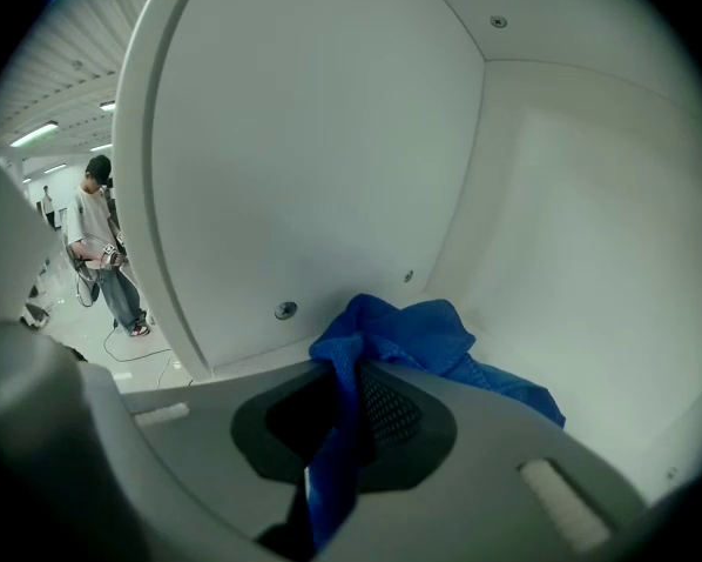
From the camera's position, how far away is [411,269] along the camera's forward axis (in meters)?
0.178

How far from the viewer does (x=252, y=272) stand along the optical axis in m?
0.089

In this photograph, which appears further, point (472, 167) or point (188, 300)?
point (472, 167)

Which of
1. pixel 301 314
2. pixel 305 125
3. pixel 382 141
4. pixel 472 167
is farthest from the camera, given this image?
pixel 472 167

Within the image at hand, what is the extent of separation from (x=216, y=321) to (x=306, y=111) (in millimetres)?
123

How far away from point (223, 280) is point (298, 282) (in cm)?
4.4

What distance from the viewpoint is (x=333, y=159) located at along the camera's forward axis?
85mm

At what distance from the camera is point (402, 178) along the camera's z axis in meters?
0.114

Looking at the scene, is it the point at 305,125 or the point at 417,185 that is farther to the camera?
the point at 417,185

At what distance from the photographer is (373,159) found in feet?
0.316

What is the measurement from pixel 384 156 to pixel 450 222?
122 millimetres

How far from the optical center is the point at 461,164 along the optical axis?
141mm

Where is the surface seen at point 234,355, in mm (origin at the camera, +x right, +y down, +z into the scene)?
(-79, 51, 104)

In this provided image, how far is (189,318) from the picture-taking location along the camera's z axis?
7.7 cm

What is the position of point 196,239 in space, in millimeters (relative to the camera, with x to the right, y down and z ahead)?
(-72, -19, 66)

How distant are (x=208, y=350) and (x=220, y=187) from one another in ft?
0.315

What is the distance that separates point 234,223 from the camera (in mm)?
73
